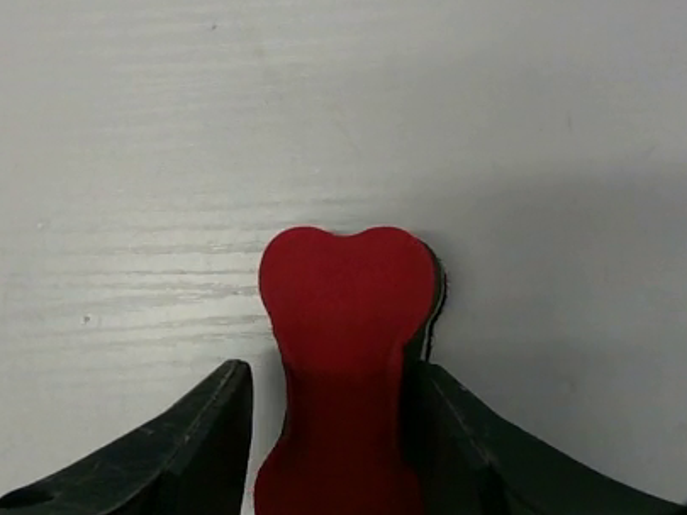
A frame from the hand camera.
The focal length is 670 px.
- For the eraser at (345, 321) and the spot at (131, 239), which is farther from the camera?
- The spot at (131, 239).
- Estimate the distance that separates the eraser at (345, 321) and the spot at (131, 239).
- 6.5 cm.
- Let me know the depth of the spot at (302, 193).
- 16.5 cm.
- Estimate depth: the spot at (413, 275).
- 13.7 cm.
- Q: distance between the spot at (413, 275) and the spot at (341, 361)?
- 2.3 cm.
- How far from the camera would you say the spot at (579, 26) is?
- 16.0 cm.
